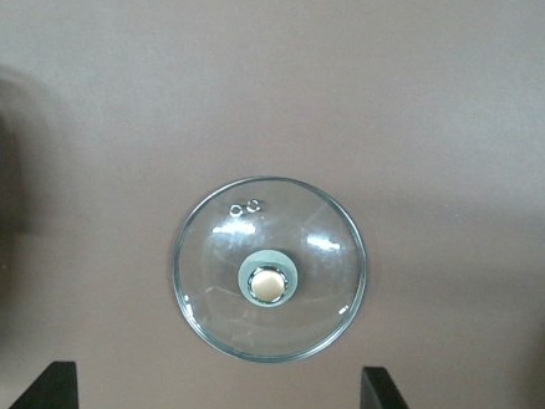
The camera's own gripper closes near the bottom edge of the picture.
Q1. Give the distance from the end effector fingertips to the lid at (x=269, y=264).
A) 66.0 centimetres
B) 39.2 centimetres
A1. B

